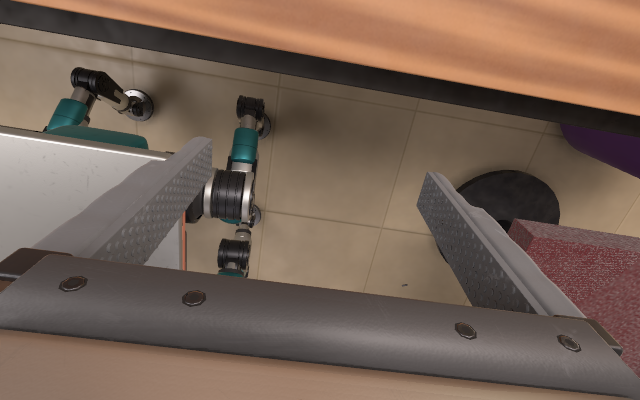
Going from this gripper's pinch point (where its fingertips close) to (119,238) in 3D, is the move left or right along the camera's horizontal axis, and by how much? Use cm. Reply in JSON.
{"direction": "left", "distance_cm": 6.2}

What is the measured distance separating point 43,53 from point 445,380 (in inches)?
54.54

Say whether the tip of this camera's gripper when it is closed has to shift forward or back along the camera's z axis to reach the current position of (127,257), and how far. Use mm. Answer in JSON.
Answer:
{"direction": "back", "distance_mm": 95}

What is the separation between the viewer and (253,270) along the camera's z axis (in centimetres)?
139.5

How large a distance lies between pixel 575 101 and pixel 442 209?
1.055ft

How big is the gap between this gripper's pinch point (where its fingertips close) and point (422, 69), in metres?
0.23

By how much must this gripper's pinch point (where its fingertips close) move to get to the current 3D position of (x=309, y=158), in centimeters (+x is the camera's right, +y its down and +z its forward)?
(-3.6, -12.8, 97.6)

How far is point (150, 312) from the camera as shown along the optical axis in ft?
0.21

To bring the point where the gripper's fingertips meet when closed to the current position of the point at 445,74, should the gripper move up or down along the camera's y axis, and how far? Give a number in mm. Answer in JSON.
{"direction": "up", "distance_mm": 119}

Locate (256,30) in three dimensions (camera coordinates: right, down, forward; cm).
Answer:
(-6.5, -17.3, 34.7)

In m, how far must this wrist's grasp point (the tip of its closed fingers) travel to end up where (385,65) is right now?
0.21

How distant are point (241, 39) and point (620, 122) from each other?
0.49 m

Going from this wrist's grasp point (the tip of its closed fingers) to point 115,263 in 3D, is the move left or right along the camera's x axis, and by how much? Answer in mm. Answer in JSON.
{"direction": "left", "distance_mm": 45}

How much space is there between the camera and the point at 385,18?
0.34 m

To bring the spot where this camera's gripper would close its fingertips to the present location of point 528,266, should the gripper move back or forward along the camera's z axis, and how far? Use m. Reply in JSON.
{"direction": "back", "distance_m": 0.084}

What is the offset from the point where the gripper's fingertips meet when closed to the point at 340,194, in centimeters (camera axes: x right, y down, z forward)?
(7.6, -0.4, 103.7)

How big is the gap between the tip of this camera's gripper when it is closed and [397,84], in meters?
0.27

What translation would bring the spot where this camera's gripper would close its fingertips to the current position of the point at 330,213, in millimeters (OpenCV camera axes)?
(40, 67, 1072)

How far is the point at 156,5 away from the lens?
336 millimetres

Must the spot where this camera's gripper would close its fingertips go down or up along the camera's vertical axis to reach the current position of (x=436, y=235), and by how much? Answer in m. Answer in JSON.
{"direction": "down", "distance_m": 0.035}
